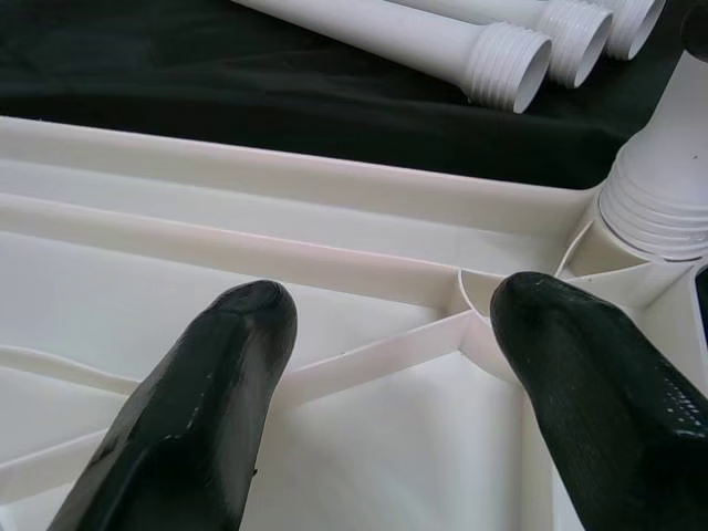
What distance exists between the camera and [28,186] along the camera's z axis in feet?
0.756

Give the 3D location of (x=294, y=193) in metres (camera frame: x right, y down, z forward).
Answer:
(-0.031, -0.032, 0.213)

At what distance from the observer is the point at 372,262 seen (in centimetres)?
16.9

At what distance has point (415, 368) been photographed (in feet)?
0.514

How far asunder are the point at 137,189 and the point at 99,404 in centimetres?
11.4

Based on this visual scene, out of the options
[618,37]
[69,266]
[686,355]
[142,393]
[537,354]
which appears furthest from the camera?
[618,37]

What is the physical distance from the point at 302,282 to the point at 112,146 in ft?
0.414

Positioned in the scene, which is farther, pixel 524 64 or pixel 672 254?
pixel 524 64

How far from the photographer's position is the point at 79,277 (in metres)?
0.194

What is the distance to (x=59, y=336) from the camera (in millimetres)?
176

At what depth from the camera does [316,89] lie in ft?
0.884

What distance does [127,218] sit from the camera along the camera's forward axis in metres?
0.193

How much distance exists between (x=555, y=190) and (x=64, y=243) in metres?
0.220

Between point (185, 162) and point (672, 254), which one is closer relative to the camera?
point (672, 254)

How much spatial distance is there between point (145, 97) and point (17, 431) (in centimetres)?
20.6

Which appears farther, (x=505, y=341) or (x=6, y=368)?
(x=6, y=368)

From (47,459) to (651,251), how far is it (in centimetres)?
21.7

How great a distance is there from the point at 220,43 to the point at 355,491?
29.9 centimetres

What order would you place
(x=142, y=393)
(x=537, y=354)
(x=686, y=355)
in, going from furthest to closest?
1. (x=686, y=355)
2. (x=537, y=354)
3. (x=142, y=393)

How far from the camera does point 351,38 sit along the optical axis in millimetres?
289

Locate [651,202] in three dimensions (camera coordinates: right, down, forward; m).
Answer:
(0.104, -0.021, 0.161)

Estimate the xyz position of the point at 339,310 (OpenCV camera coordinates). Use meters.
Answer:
(-0.008, 0.019, 0.175)

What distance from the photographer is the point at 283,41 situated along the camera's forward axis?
306 mm
